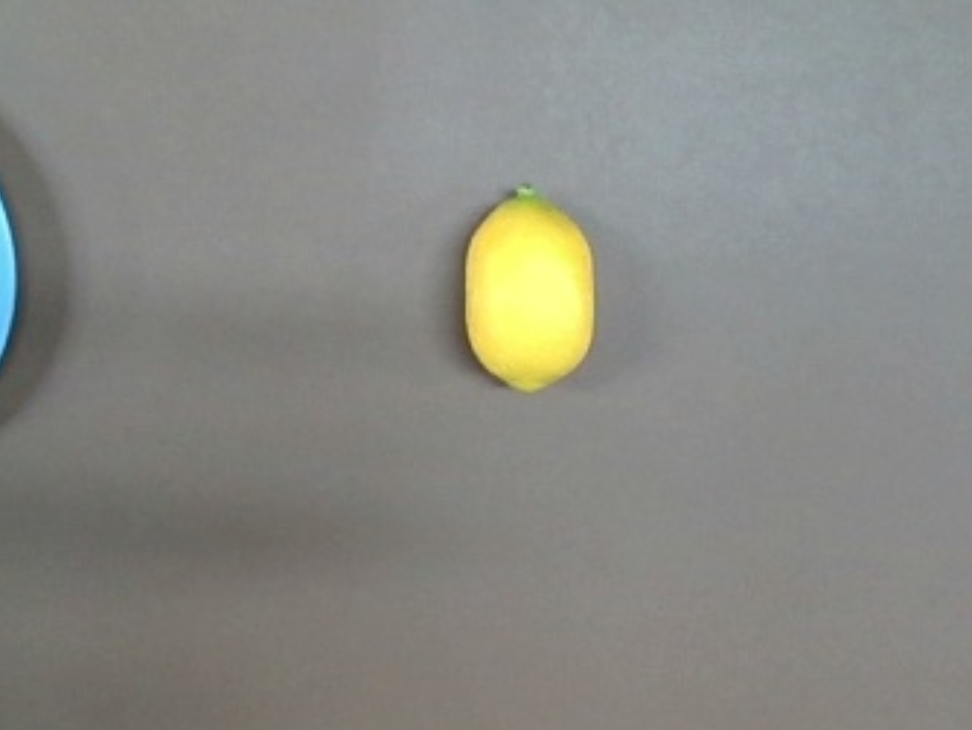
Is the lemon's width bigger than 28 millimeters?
yes
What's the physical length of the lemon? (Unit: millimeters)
approximately 93 millimeters
